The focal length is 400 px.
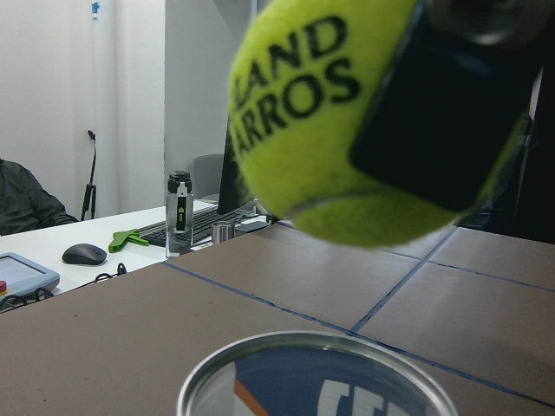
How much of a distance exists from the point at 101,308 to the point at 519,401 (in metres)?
0.546

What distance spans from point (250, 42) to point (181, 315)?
1.720ft

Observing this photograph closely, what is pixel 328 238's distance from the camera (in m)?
0.126

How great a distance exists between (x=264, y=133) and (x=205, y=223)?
1300 millimetres

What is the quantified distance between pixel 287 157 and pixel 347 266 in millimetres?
732

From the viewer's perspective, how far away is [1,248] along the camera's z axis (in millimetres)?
1067

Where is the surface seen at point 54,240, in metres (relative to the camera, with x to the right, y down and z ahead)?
(-0.643, 0.087, 1.159)

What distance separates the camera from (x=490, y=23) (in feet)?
0.307

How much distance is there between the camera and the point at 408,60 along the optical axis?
0.098 meters

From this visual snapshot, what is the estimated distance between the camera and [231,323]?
1.862 feet

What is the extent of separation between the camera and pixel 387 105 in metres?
0.103

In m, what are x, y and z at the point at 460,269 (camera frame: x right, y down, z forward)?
(0.381, 0.125, 0.843)

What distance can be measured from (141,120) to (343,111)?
247.7 cm

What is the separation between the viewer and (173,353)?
491mm

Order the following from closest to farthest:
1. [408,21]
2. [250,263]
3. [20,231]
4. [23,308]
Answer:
[408,21]
[23,308]
[250,263]
[20,231]

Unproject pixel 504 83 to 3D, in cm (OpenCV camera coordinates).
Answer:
(5.5, -3.1, 9.8)

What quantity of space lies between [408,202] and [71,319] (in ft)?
1.851

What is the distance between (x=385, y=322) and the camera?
59.8 centimetres

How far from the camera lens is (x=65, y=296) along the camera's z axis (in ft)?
2.016

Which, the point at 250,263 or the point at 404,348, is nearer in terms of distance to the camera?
the point at 404,348

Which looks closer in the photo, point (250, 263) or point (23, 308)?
point (23, 308)

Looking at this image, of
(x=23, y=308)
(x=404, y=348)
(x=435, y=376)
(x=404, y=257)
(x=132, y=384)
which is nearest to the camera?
(x=132, y=384)

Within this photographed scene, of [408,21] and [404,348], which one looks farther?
[404,348]
